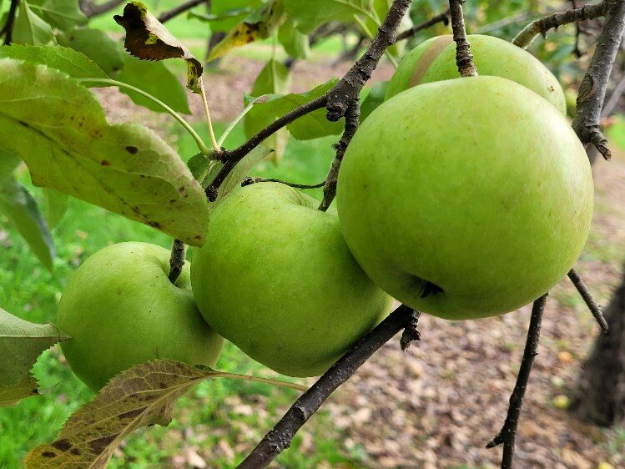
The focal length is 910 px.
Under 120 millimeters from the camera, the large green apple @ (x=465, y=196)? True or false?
false
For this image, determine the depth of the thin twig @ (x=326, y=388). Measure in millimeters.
320
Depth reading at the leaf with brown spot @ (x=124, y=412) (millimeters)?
337
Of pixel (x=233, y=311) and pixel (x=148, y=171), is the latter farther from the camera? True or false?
false
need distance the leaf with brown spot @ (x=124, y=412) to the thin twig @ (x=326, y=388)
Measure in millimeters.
77
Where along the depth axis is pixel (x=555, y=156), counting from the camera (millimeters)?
287
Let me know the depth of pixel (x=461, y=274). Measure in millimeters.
293
